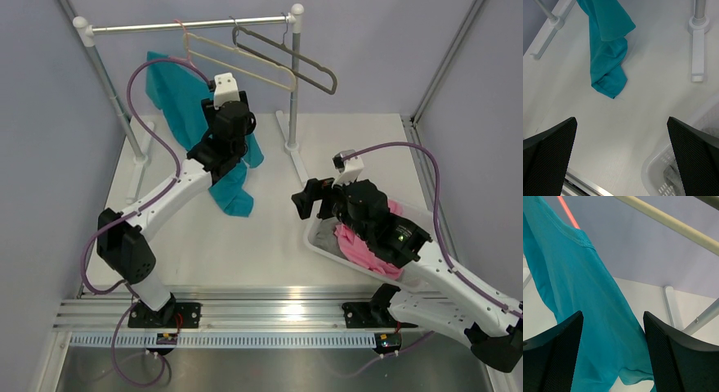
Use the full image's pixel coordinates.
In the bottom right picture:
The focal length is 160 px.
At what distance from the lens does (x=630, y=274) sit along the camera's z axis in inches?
22.87

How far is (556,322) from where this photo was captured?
19.10 inches

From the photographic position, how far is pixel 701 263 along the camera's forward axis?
0.478 meters

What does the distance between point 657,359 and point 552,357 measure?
6.6 cm

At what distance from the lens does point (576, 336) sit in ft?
0.402

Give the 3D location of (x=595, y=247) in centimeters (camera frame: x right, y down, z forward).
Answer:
(-8.2, -14.9, 50.9)

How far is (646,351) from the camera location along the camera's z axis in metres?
0.146

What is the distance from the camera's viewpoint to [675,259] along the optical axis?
0.487m

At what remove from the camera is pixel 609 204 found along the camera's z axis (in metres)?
0.390

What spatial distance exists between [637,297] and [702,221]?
0.292 meters

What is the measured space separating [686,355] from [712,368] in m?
0.013

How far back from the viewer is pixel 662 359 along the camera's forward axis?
96mm

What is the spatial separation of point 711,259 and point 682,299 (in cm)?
17.0

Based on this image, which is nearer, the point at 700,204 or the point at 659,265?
the point at 700,204

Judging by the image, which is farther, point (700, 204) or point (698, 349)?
point (700, 204)

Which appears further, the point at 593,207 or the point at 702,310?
the point at 702,310

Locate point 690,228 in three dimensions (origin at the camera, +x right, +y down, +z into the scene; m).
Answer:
(0.076, -0.073, 0.177)
